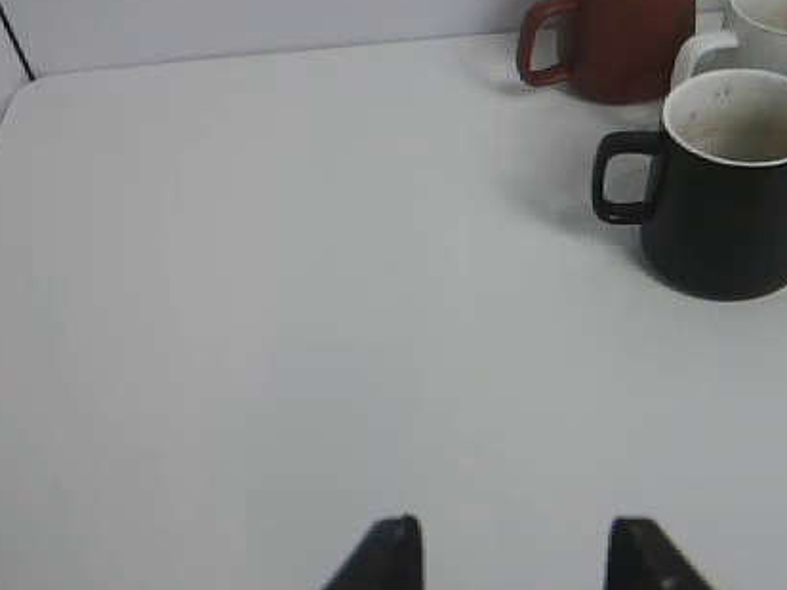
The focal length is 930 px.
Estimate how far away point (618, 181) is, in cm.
56.1
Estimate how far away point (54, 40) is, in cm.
65.1
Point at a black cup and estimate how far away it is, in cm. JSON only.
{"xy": [738, 181], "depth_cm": 43.1}
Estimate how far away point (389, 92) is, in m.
0.637
